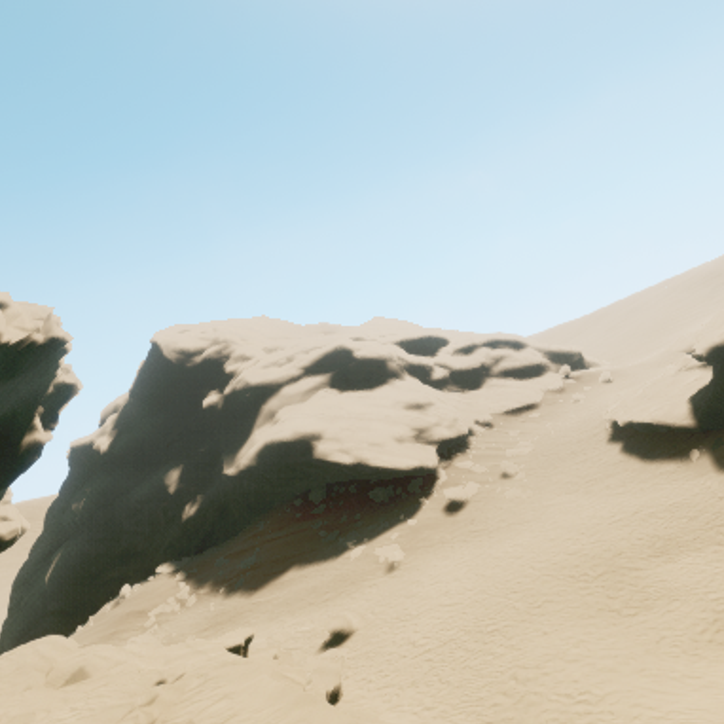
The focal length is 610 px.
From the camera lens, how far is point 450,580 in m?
28.8

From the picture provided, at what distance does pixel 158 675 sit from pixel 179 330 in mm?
55035

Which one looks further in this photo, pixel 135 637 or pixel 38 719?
pixel 135 637

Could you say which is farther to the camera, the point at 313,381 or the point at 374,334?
the point at 374,334

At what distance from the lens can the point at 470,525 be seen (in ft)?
112

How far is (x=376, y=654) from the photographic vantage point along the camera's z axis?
24.8 meters

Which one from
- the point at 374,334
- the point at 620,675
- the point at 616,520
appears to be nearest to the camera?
the point at 620,675

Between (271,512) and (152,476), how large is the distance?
1372 cm

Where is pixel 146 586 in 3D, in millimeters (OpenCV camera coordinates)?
(-13964, 14407, 44827)

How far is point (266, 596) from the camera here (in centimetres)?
3665

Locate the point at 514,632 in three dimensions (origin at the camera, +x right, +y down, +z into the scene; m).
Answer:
(5.38, 9.05, 22.09)

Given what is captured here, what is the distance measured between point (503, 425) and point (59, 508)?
137 ft

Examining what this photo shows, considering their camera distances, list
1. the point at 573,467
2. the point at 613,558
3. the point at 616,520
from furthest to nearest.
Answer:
1. the point at 573,467
2. the point at 616,520
3. the point at 613,558

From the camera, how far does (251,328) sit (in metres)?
63.4

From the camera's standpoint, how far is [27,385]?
1734cm

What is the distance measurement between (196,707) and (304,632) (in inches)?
735

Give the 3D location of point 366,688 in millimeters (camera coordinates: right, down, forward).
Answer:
(344, 10785, 22566)

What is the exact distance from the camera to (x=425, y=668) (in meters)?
22.3

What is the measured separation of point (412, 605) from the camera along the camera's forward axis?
91.5 ft

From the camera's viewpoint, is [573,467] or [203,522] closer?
[573,467]

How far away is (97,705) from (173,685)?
1380mm

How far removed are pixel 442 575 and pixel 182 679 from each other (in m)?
17.8

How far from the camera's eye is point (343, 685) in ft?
77.2
